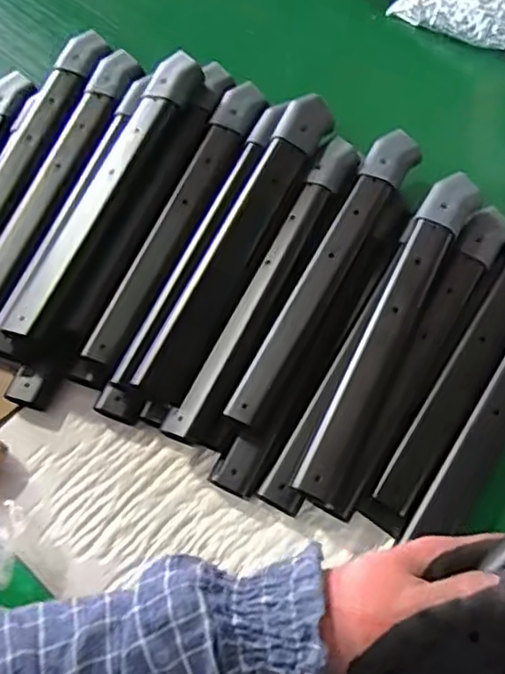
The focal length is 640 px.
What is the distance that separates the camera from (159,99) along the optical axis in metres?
0.76

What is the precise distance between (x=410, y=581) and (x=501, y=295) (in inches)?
16.99

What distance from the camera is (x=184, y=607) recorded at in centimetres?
34.6

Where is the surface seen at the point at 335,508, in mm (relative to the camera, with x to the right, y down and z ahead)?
(77, 156, 584)

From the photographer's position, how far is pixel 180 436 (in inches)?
24.05

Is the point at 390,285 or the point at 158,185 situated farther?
the point at 158,185

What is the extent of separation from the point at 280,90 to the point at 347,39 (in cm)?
13.2

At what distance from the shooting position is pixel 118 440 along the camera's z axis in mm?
662

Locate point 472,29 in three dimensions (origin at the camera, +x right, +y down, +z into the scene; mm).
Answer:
(313, -437, 862)

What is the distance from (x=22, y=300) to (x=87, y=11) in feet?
1.86

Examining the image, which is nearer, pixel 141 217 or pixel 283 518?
pixel 283 518

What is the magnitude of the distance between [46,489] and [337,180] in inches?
17.51

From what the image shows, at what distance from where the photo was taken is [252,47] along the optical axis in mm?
991

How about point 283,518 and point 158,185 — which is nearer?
point 283,518

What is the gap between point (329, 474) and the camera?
0.58 metres

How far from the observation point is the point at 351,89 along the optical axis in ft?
3.20

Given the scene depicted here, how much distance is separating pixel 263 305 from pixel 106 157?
10.30 inches

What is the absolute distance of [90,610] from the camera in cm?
35.9

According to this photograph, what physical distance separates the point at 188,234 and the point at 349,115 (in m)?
0.44

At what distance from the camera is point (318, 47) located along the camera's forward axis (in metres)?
0.97

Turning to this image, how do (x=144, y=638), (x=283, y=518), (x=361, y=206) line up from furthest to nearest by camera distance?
1. (x=361, y=206)
2. (x=283, y=518)
3. (x=144, y=638)

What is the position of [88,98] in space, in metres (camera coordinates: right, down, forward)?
(-0.202, -0.297, 0.811)

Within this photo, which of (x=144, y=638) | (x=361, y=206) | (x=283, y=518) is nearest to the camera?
(x=144, y=638)
